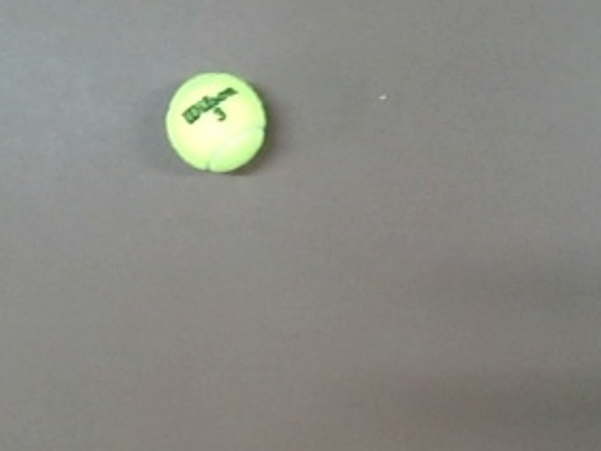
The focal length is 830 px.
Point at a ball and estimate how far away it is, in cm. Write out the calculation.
Pixel: (217, 119)
Endpoints: (166, 122), (265, 122)
Apparent size = 265 − 166 = 99 px
Actual size ≈ 6.8 cm
Depth = focal length × actual size / apparent size = 830 × 6.8 / 99 = 57.0 cm
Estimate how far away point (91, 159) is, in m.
0.63
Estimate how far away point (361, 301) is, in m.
0.65
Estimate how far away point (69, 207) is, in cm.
63.8
